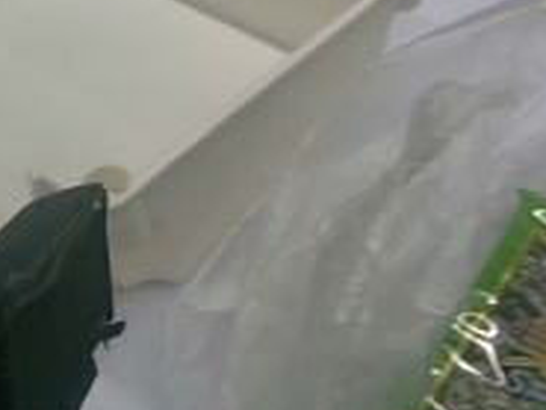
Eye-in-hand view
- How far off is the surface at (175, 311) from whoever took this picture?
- roughly 10.4 inches
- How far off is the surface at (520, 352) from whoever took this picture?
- roughly 8.6 inches
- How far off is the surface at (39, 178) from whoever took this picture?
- roughly 12.3 inches
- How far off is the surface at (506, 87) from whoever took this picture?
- roughly 8.2 inches
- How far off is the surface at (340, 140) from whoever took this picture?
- roughly 9.1 inches
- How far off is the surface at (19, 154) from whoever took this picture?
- roughly 12.8 inches
